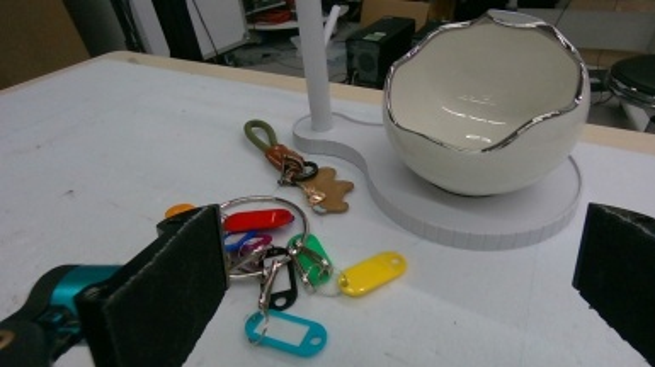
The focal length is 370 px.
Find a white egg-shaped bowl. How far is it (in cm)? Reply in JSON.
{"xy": [487, 90], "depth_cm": 29.1}
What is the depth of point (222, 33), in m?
2.313
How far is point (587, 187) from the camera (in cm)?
29.2
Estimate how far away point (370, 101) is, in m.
0.466
